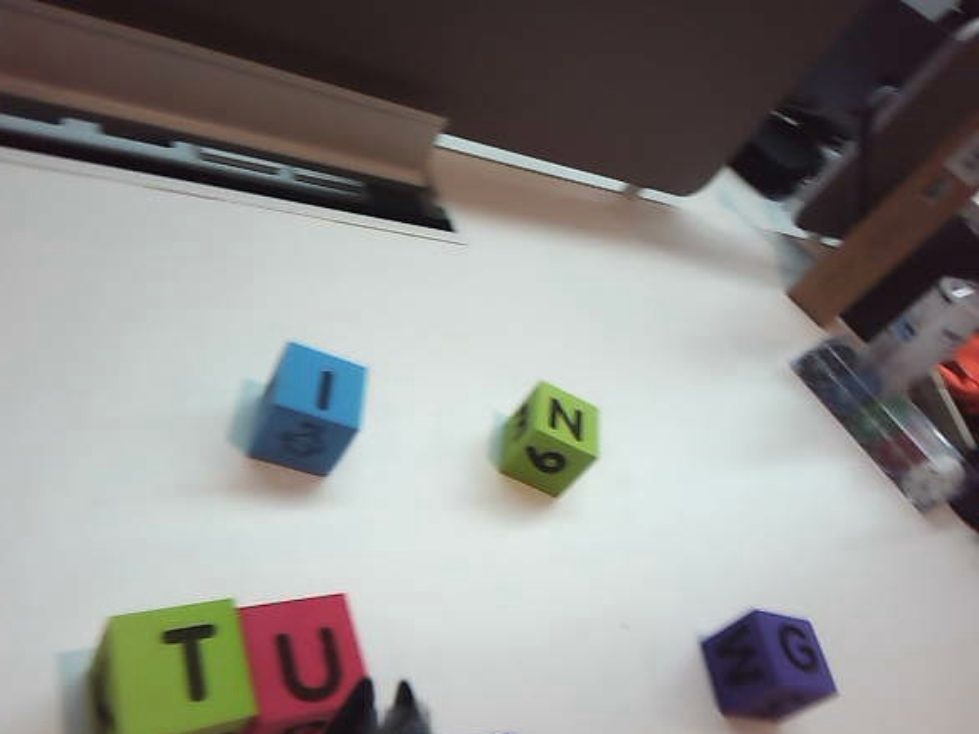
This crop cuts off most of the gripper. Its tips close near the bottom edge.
Question: Is the blue block at 313,402 left or right of the robot hand? Answer in a sentence.
Answer: Relative to the gripper, the blue block at 313,402 is on the left.

Question: Relative to where the hand is now, is the purple block at 768,667 left or right? Answer in a sentence.
Answer: To reach the purple block at 768,667, the hand has to go right.

Question: find the forward offset of the purple block at 768,667 from the fingertips along the tool axis
Round it. Answer in a sentence.
Answer: Moving straight along its axis, the tool tip reaches the level of the purple block at 768,667 after 26 centimetres.

